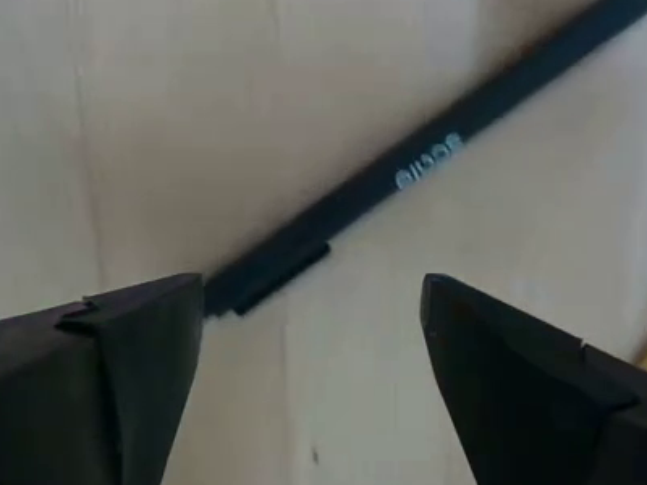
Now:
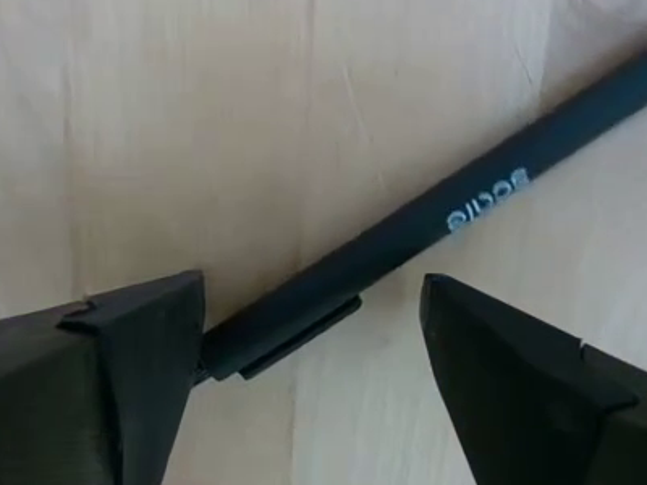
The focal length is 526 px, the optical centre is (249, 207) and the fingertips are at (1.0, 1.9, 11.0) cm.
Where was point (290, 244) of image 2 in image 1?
[271, 202]
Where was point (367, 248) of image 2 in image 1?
[333, 207]
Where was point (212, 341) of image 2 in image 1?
[213, 288]
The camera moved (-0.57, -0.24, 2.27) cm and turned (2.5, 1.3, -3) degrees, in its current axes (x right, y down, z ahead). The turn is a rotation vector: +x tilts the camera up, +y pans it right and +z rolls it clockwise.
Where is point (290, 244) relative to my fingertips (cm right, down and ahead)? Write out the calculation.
Match in image 1: (271, 202)
Lens distortion: small
Without the rotation = (271, 202) rotated by (-2.5, -1.3, 3) degrees = (259, 226)
Disparity in x = 259 - 290 = -31 px
Pixels from centre = 259 - 249 = 10 px
Depth = (focal length × move right - pixels from centre × move ahead) / disparity = (526 × (-0.57) - 10 × 2.27) / (-31) = (-299.82 - 22.7) / (-31) = -322.52 / (-31) = 10.4 cm
Right of the camera = (x - centre x) × depth / focal length = (290 - 249) × 10.4 / 526 = 0.8 cm
Down from the camera = (y - centre y) × depth / focal length = (244 - 207) × 10.4 / 526 = 0.7 cm
From the fingertips = (right, down, depth) - fingertips = (0.8, 0.7, 10.4) - (1.0, 1.9, 11.0) = (-0.2, -1.2, -0.6) cm
Is that point where the fingertips would close? maybe
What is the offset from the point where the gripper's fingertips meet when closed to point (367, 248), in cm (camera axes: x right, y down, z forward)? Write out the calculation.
Match in image 1: (333, 207)
Lens distortion: small
Without the rotation = (333, 207) rotated by (-2.5, -1.3, 3) degrees = (320, 234)
Disparity in x = 320 - 367 = -47 px
Pixels from centre = 320 - 249 = 71 px
Depth = (focal length × move right - pixels from centre × move ahead) / disparity = (526 × (-0.57) - 71 × 2.27) / (-47) = (-299.82 - 161.17) / (-47) = -460.99 / (-47) = 9.8 cm
Right of the camera = (x - centre x) × depth / focal length = (367 - 249) × 9.8 / 526 = 2.2 cm
Down from the camera = (y - centre y) × depth / focal length = (248 - 207) × 9.8 / 526 = 0.8 cm
From the fingertips = (right, down, depth) - fingertips = (2.2, 0.8, 9.8) - (1.0, 1.9, 11.0) = (1.2, -1.1, -1.2) cm
Is that point where the fingertips would close? maybe
